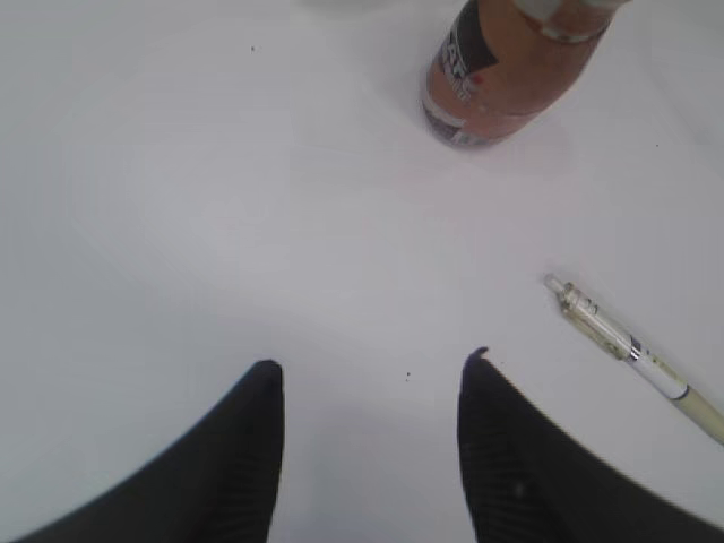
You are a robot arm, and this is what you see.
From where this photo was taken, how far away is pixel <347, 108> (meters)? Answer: The z-distance from the camera to pixel <347, 108> is 0.297 meters.
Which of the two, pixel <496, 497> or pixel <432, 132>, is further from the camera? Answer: Of the two, pixel <496, 497> and pixel <432, 132>, the farther is pixel <432, 132>.
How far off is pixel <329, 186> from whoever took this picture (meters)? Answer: Pixel <329, 186> is at a depth of 0.290 meters.
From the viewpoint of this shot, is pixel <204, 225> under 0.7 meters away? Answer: Yep
